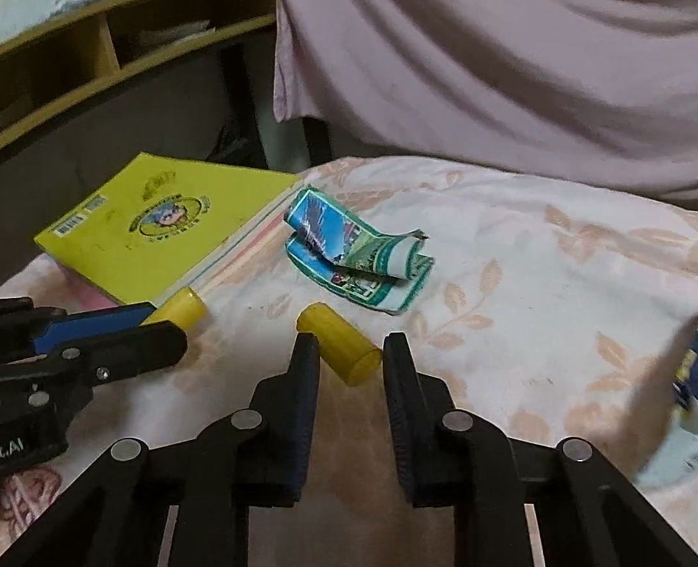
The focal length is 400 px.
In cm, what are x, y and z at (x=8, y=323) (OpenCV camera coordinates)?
(-14.0, 2.1, 11.8)

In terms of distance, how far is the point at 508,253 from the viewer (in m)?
0.16

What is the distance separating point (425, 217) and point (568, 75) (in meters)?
0.65

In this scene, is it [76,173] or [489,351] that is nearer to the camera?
[489,351]

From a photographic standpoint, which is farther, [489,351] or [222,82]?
[222,82]

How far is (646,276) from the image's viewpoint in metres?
0.14

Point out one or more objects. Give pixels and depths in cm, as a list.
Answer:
- pink floral cloth (542, 263): 15.6 cm

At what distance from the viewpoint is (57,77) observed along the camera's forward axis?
0.58m

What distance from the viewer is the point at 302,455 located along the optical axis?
78 millimetres

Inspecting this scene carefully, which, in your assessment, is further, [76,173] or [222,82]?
[222,82]

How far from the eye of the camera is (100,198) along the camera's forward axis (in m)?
0.29

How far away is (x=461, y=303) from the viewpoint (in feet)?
0.52

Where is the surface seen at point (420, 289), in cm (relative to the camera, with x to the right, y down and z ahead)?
(3.1, 0.3, 16.7)

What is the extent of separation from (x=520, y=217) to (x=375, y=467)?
0.13m

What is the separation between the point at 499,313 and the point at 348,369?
0.230 ft

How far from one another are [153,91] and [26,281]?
92.7 cm

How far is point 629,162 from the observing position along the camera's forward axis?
2.080ft

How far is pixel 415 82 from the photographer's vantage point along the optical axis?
0.76 meters
